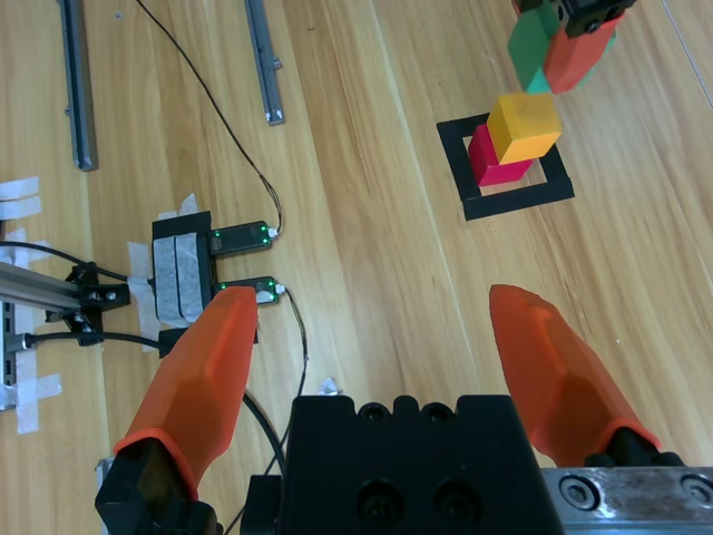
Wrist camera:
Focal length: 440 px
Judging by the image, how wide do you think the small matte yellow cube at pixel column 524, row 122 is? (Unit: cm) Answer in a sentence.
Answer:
The estimated width of the small matte yellow cube at pixel column 524, row 122 is 5.1 cm.
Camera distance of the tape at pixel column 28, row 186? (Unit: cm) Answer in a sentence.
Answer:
The tape at pixel column 28, row 186 lies at roughly 42.3 cm from the camera.
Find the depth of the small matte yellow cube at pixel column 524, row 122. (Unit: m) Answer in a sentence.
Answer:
Relative to the camera, the small matte yellow cube at pixel column 524, row 122 sits at a depth of 0.323 m.
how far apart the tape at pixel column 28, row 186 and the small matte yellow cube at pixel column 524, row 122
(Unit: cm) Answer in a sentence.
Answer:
The real-world distance between the tape at pixel column 28, row 186 and the small matte yellow cube at pixel column 524, row 122 is approximately 45.8 cm.
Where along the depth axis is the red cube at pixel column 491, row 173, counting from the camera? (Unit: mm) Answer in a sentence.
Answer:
The red cube at pixel column 491, row 173 sits 377 mm from the camera.
